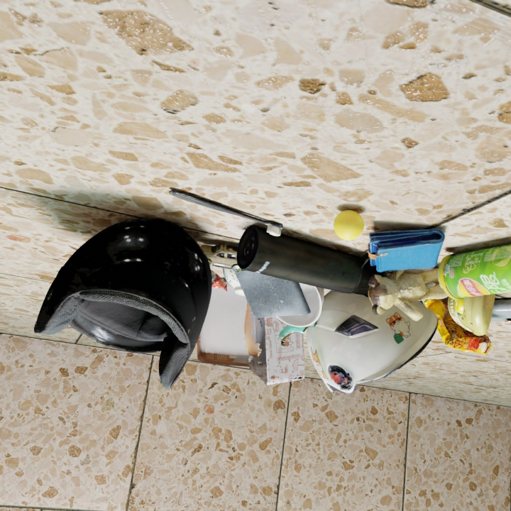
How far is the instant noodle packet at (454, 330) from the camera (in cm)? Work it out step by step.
Edges: (424, 301), (486, 354)
Physical size across the line of sight ≈ 15.9 cm
Size in the image = √((486 − 424)² + (354 − 301)²) = 82 px
Focal length ≈ 650 px
Distance from the camera = focal length × physical size / size in the image = 650 × 15.9 / 82 = 126.0 cm
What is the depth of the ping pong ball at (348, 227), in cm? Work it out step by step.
Edges: (348, 209), (348, 240)
Physical size across the line of sight ≈ 4.1 cm
Size in the image = 240 − 209 = 31 px
Distance from the camera = focal length × physical size / size in the image = 650 × 4.1 / 31 = 86.0 cm
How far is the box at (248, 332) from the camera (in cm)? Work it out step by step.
Edges: (201, 328), (304, 363)
Physical size across the line of sight ≈ 21.5 cm
Size in the image = √((304 − 201)² + (363 − 328)²) = 109 px
Distance from the camera = focal length × physical size / size in the image = 650 × 21.5 / 109 = 128.2 cm
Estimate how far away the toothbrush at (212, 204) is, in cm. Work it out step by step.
Edges: (168, 192), (281, 231)
Physical size across the line of sight ≈ 16.6 cm
Size in the image = √((281 − 168)² + (231 − 192)²) = 120 px
Distance from the camera = focal length × physical size / size in the image = 650 × 16.6 / 120 = 89.9 cm
